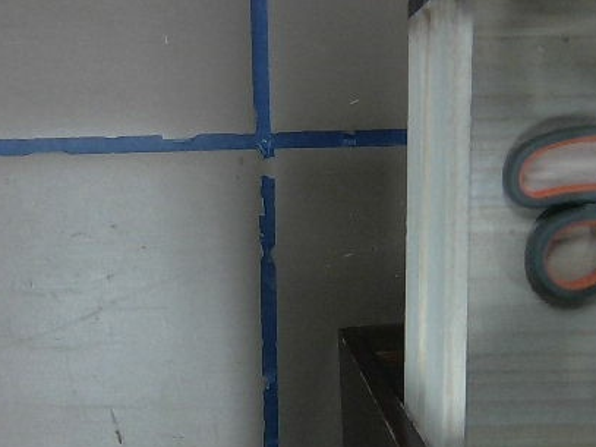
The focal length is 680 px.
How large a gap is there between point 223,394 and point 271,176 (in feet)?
0.488

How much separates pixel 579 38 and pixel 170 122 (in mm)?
226

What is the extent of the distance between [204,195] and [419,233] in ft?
0.526

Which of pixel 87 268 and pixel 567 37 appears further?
pixel 87 268

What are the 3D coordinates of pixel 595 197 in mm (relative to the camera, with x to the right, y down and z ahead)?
(134, -12, 319)

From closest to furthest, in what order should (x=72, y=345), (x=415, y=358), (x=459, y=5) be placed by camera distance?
(x=459, y=5) → (x=415, y=358) → (x=72, y=345)

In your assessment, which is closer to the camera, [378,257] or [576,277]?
[576,277]

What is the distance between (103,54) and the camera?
40.5 centimetres

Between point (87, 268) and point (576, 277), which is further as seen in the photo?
point (87, 268)

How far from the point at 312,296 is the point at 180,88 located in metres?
0.155

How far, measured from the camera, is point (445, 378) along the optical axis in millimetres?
277

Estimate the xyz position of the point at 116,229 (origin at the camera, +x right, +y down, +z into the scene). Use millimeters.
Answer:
(-114, 4, 422)

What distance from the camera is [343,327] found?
1.467 feet

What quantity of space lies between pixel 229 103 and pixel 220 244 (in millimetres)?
88

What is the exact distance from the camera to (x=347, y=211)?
1.427ft

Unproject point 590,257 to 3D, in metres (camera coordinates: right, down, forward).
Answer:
(0.138, 0.016, 0.331)

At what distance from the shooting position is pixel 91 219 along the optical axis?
0.419 metres

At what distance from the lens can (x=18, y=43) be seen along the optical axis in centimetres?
39.9

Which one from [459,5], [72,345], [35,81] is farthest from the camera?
[72,345]

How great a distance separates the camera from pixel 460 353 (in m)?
0.278

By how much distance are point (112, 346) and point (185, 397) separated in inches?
2.34

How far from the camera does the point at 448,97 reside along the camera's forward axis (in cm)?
27.2

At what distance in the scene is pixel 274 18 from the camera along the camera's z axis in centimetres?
41.2
